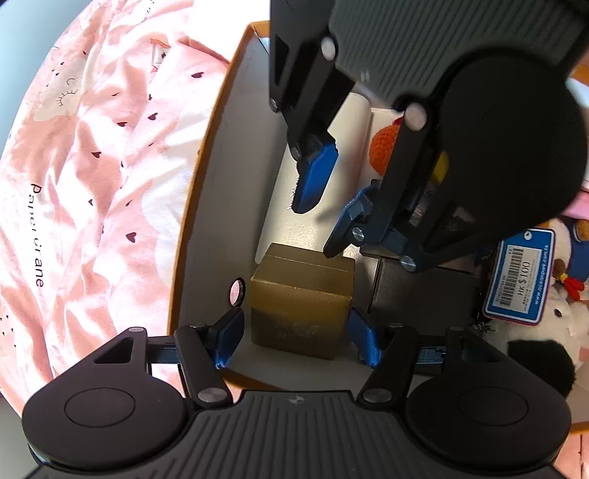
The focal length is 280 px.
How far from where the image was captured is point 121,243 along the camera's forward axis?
22.0 centimetres

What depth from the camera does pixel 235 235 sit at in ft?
0.534

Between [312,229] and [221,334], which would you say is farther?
[312,229]

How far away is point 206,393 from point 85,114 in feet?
1.301

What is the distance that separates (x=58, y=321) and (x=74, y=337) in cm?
5.9

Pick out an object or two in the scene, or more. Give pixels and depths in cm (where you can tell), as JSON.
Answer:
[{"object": "blue price tag", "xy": [518, 274]}, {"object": "black box", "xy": [419, 296]}, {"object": "orange-rimmed carton", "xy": [205, 153], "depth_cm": 12.0}]

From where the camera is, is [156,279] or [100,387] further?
[156,279]

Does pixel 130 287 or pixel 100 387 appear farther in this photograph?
pixel 130 287

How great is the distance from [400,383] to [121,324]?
0.254 metres

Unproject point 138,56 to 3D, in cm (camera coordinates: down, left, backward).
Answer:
(-24.4, 20.4, -27.0)

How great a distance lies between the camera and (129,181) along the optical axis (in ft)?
0.723

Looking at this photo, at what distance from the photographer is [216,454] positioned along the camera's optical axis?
40 millimetres

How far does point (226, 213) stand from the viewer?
0.150m

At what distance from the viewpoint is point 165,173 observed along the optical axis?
21.0 centimetres

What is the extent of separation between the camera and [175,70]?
248mm

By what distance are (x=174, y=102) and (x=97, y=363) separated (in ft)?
0.816

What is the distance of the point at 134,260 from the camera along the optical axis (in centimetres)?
21.4

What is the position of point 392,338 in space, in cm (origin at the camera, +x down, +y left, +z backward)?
(3.6, -3.7, -9.6)
